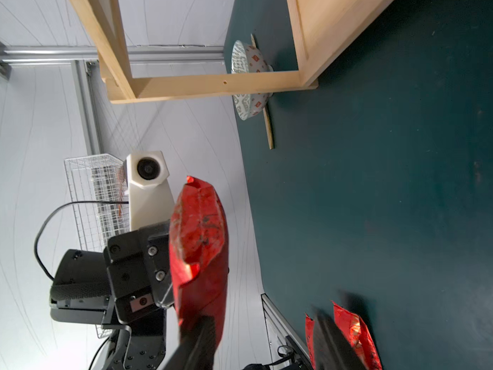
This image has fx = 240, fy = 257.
Input: If the red bag at pixel (x=351, y=324) were slid sideways to the nearer side edge of the photo, which edge would it reach, left or right?
Output: right
Input: Which way does the red bag at pixel (x=351, y=324) travel if it's shoved inward, toward the photo's middle, left or right?
Output: left
